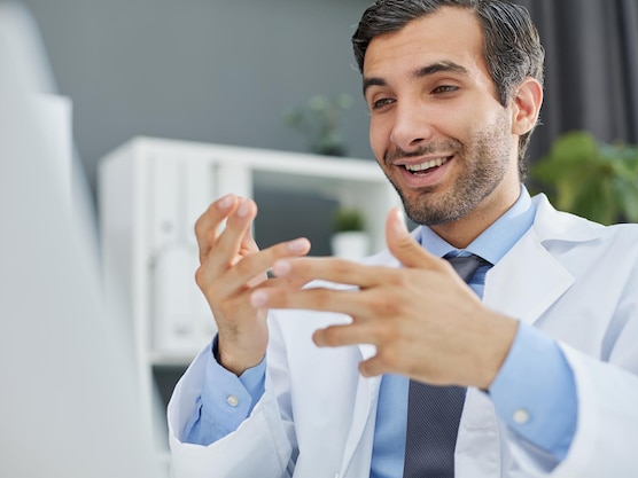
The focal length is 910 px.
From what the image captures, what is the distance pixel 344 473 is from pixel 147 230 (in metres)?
1.93

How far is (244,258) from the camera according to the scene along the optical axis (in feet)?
3.49

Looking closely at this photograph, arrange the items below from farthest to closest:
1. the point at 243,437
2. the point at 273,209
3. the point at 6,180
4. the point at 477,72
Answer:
the point at 273,209 → the point at 477,72 → the point at 243,437 → the point at 6,180

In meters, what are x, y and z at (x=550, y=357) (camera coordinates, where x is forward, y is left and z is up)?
(0.89, -0.23, -0.12)

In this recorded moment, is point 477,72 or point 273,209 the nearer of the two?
point 477,72

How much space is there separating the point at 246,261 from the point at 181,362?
2.21 m

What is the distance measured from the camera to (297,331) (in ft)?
5.01

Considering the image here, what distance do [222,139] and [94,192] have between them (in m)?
0.60

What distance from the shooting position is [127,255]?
3162 mm

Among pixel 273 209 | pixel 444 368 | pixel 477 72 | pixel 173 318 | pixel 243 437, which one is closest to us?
pixel 444 368

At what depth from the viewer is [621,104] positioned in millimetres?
3634

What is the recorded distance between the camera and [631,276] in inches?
49.9

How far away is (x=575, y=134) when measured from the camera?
10.6ft

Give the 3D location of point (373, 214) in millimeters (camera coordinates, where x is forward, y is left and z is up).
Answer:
(3665, -220, 97)

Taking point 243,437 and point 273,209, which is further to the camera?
point 273,209

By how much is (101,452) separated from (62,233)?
0.10 m

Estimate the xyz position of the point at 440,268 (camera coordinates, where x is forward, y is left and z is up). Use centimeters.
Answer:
(84, -11, -3)

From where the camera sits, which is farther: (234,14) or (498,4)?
(234,14)

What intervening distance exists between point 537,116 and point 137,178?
1.77m

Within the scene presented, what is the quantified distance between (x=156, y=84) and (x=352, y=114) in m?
0.97

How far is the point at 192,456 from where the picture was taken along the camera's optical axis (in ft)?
4.14

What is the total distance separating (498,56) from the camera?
1547mm

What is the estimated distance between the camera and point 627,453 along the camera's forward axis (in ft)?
2.98
